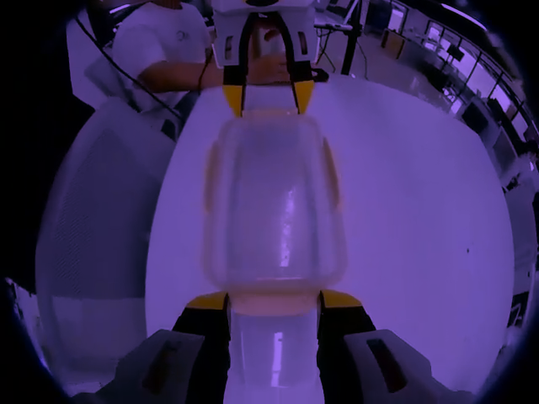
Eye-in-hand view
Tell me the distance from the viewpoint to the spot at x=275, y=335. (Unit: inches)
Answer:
6.9
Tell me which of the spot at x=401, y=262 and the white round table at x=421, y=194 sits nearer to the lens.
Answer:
spot at x=401, y=262
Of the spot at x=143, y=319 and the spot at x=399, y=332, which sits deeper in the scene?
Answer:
spot at x=143, y=319
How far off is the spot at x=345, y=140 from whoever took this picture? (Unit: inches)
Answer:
10.9
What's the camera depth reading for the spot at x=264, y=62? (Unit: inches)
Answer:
11.9
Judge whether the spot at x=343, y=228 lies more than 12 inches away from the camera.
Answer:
No
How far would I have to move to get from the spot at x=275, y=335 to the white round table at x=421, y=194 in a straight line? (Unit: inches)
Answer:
12.8
